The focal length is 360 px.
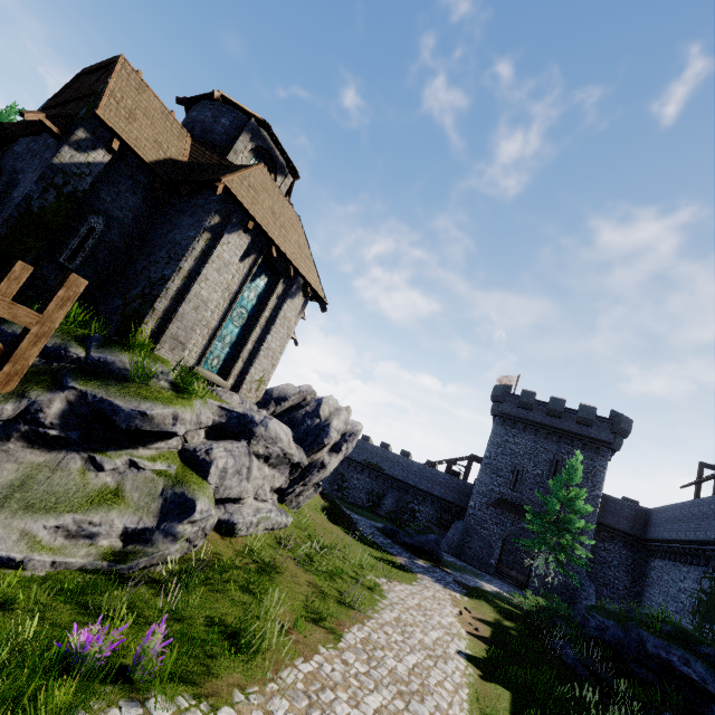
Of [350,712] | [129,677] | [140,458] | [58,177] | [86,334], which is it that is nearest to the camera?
[129,677]

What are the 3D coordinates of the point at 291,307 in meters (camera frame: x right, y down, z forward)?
(-2.84, -2.13, 15.29)

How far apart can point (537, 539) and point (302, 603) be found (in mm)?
20436

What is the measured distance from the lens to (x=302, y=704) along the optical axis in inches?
234

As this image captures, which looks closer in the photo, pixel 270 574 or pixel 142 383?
pixel 142 383

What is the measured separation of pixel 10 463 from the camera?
6746 mm

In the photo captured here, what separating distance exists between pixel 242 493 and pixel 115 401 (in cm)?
466

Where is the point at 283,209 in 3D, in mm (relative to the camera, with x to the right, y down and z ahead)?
(-3176, -6327, 15281)

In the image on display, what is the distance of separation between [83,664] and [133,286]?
32.6ft

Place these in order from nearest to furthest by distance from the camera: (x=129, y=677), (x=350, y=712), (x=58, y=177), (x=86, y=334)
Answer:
(x=129, y=677)
(x=350, y=712)
(x=86, y=334)
(x=58, y=177)

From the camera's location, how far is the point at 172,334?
1107 centimetres

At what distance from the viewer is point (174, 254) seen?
37.1 feet

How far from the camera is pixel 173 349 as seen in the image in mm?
11211

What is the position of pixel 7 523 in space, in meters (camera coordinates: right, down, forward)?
(-6.04, 2.86, 6.17)

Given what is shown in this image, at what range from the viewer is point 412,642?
10117 millimetres

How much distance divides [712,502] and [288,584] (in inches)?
960

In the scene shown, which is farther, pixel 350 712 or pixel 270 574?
pixel 270 574

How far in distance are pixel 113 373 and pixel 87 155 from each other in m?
7.30

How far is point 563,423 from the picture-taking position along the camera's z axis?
33.4 metres

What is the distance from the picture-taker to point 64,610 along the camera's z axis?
559cm

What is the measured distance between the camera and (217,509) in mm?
10125

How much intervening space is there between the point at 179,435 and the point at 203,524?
218 centimetres

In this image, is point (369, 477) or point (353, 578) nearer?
point (353, 578)
